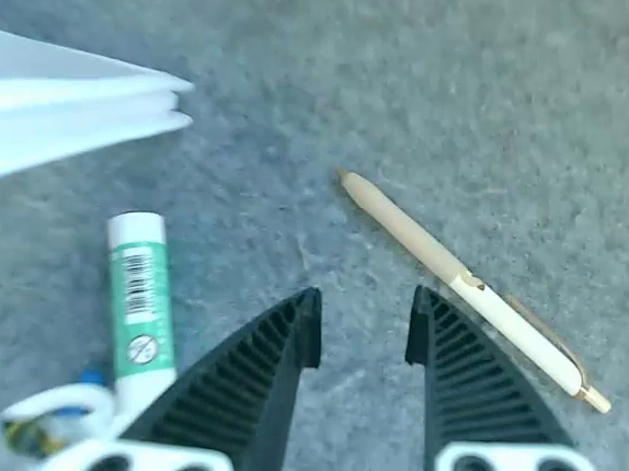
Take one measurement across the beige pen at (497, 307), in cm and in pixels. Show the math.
Actual size ≈ 14.6 cm
Opposite edges: (344, 171), (610, 408)
Apparent size = sqrt((610 - 344)^2 + (408 - 171)^2) = 356 px
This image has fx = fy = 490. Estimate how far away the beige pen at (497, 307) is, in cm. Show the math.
Depth = focal length * actual size / apparent size = 490 * 14.6 / 356 = 20.1 cm
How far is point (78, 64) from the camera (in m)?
0.226
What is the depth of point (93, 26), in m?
0.234
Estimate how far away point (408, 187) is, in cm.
22.3
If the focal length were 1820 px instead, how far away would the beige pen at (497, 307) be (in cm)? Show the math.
Depth = focal length * actual size / apparent size = 1820 * 14.6 / 356 = 74.6 cm
